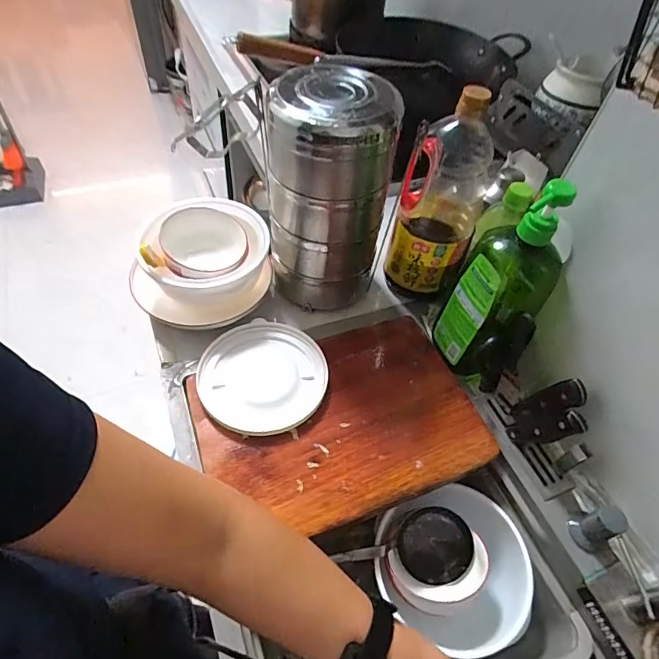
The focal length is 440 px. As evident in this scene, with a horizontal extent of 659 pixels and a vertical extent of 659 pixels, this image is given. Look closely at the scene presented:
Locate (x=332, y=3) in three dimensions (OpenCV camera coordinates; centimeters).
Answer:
(0.8, -76.0, 102.9)

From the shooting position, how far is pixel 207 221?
0.64m

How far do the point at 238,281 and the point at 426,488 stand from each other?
1.132ft

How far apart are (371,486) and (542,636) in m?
0.26

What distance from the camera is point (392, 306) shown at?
2.249 feet

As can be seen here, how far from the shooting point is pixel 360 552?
507mm

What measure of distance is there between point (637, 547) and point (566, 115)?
486 millimetres

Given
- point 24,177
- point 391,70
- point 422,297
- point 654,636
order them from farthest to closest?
point 24,177
point 391,70
point 422,297
point 654,636

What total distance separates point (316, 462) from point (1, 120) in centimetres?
187.8

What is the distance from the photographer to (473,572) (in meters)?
0.54

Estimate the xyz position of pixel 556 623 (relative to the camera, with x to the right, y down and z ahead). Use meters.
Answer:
(0.256, 0.331, 0.497)

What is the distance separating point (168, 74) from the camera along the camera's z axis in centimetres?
212.5

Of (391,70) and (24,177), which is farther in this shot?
(24,177)

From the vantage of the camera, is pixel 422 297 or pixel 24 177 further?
pixel 24 177

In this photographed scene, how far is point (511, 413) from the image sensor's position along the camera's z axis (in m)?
0.57

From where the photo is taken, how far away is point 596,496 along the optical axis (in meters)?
0.53

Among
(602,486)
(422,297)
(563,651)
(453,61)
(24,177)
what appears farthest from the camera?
(24,177)

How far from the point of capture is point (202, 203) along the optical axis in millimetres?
626

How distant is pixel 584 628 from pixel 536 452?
0.612 ft

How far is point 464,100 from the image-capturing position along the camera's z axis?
492mm

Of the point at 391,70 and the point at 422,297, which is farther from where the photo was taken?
the point at 391,70

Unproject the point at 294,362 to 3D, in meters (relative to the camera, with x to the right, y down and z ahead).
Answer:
(-0.046, 0.044, 0.590)

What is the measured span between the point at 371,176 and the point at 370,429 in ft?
0.99
